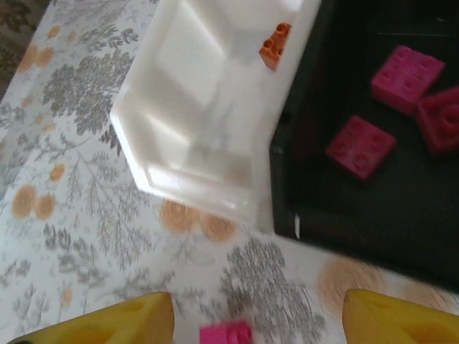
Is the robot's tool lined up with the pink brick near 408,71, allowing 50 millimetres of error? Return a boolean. false
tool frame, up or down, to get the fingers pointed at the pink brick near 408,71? Move the gripper up.
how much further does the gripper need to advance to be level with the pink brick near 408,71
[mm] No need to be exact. Looks like 136 millimetres.
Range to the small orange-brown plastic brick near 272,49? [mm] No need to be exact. Somewhere near 238 millimetres.
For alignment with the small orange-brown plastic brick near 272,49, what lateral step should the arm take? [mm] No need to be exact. 14 millimetres to the right, more or less.
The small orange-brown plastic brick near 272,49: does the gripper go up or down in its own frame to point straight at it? You'd move up.
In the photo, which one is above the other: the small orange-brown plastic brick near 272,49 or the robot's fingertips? The small orange-brown plastic brick near 272,49 appears above the robot's fingertips in the photo.
